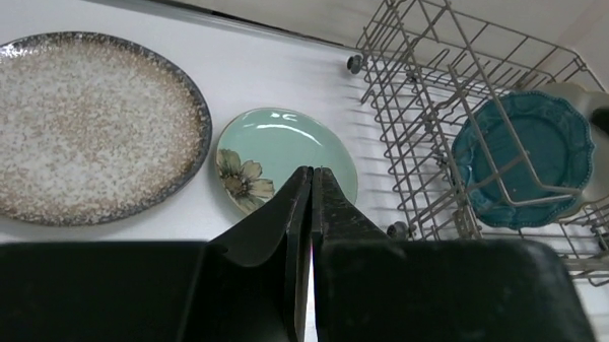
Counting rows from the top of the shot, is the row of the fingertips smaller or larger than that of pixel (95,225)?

The row number is smaller for the fingertips.

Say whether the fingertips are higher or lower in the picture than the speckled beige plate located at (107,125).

In the picture, the fingertips appear lower than the speckled beige plate located at (107,125).

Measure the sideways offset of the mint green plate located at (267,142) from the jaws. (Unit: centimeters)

7.6cm to the left to line up with the mint green plate located at (267,142).

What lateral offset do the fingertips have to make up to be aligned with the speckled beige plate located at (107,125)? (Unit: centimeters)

For the speckled beige plate located at (107,125): 25.5cm to the left.

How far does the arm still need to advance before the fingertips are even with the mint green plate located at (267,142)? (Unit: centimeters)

25.1cm or so.

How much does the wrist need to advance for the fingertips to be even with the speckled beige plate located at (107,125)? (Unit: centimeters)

Something like 21.8cm.

